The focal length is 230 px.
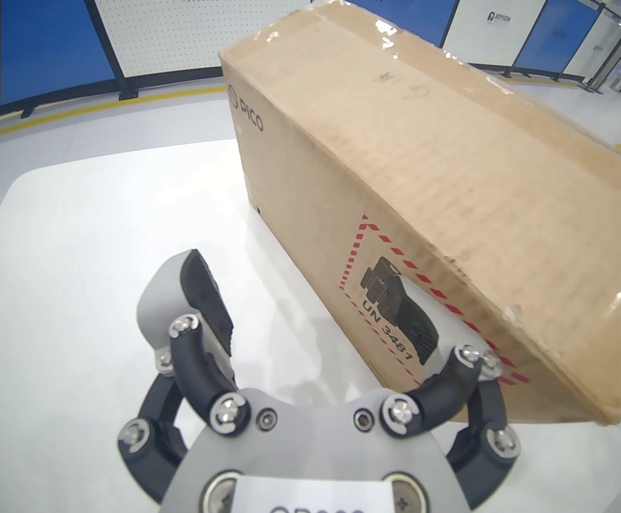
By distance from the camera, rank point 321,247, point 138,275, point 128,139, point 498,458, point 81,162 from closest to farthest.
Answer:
point 498,458
point 321,247
point 138,275
point 81,162
point 128,139

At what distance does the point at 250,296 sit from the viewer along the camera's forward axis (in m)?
0.243

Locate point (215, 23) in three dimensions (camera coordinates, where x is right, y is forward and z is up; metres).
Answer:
(-0.720, 1.513, 1.644)

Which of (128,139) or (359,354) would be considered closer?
(359,354)

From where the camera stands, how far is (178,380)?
0.069 metres

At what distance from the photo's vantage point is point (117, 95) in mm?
1597

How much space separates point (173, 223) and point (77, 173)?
0.628ft

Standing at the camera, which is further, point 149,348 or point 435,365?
point 149,348

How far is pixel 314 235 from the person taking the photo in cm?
17.9

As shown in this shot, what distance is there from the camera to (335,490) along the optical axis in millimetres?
48

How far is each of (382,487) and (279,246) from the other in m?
0.245

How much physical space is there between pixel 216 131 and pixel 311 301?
162.6 centimetres

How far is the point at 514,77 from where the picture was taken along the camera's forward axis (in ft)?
9.404

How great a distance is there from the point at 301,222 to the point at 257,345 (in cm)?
12.4

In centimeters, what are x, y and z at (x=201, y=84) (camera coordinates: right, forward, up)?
(-93.0, 177.6, 137.3)

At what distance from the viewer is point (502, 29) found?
7.393 feet

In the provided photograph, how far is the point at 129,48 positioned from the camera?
1419 millimetres

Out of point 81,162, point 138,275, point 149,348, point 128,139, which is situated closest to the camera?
point 149,348

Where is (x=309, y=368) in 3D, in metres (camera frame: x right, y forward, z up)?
(-0.007, 0.210, -0.102)

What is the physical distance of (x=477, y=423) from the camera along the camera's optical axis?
0.226ft

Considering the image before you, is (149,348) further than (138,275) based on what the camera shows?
No

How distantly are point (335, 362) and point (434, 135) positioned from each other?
0.193 metres

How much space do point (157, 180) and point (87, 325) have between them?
0.205 m
